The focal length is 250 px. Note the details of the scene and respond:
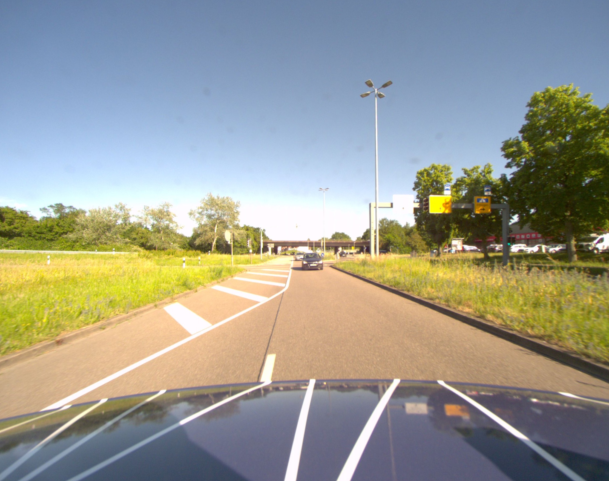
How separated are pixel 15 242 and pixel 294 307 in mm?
59259

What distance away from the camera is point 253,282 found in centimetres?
1395

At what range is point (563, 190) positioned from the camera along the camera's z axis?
20.2m

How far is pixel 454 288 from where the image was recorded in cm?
745

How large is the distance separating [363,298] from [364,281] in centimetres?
376

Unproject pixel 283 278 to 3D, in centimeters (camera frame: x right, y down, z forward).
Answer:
(-130, 241, 1570)

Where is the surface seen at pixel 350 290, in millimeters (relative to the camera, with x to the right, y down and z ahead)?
(1886, 2055, 10030)

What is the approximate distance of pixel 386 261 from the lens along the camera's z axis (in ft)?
50.2

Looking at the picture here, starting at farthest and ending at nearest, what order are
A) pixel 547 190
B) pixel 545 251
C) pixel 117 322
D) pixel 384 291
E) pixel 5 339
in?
pixel 545 251 > pixel 547 190 > pixel 384 291 > pixel 117 322 > pixel 5 339

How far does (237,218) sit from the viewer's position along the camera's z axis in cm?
6483

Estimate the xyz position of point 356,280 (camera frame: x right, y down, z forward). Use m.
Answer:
(2.79, 2.16, 13.19)

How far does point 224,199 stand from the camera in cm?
6311

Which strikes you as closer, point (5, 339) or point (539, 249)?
point (5, 339)

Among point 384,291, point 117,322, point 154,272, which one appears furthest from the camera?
point 154,272

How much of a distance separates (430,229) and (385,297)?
37.7m

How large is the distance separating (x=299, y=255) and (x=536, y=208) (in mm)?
30389

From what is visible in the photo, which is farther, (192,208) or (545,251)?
(192,208)

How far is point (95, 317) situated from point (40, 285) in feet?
21.3

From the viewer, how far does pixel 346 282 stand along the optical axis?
12.5m

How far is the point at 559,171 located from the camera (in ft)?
66.0

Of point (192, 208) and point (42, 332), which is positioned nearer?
point (42, 332)

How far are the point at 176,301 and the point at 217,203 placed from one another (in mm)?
55134

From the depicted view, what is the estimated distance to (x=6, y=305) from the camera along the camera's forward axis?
669 cm
